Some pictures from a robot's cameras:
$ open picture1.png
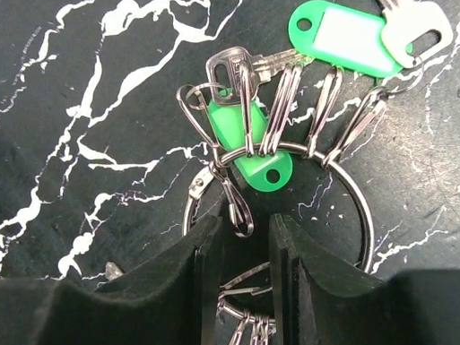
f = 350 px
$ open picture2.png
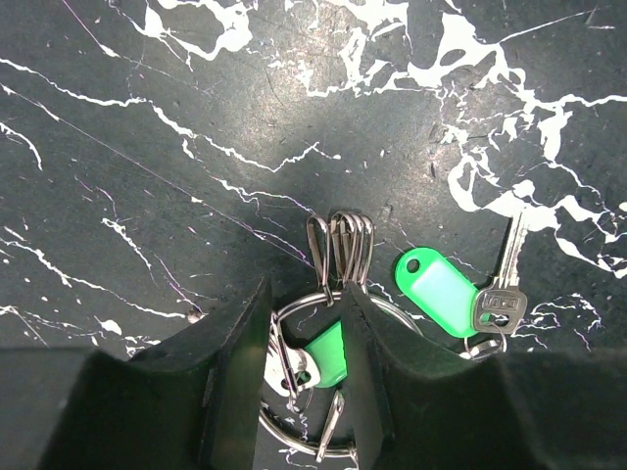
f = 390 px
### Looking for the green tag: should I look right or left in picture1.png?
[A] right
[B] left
A

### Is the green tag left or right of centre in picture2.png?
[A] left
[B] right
B

